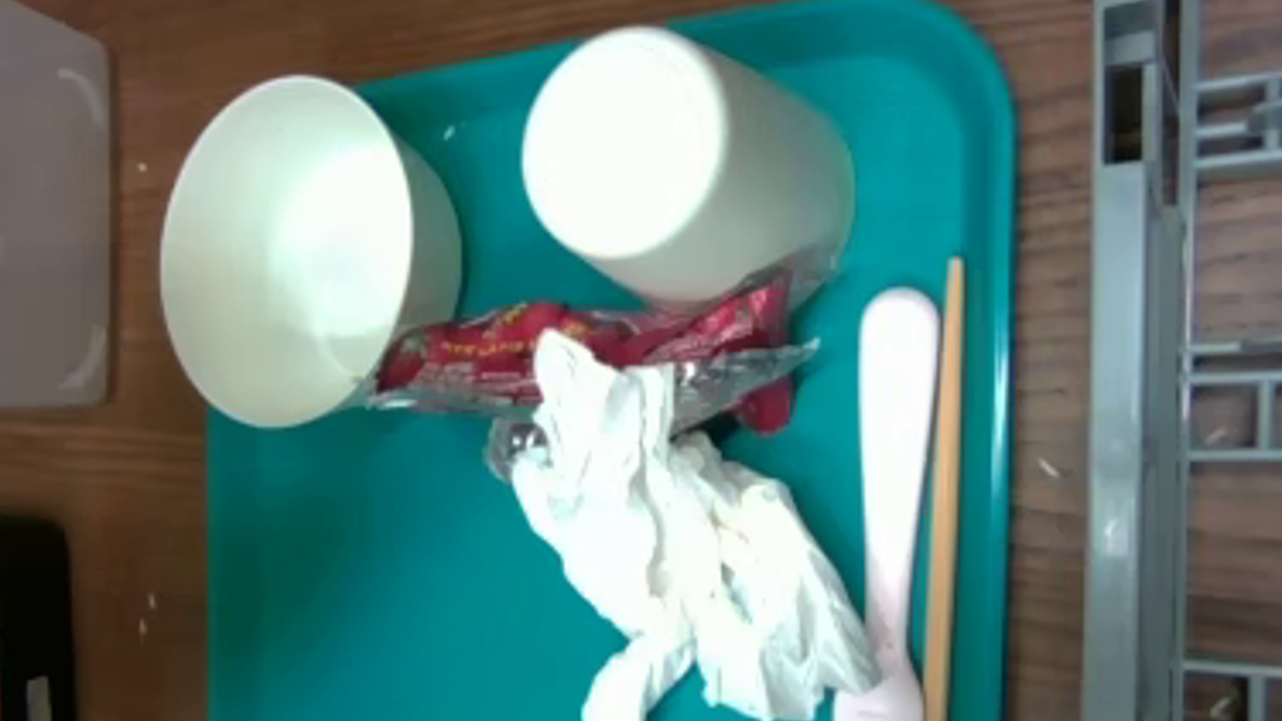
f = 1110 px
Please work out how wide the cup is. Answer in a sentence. The span of the cup from edge to edge is 6.1 centimeters.
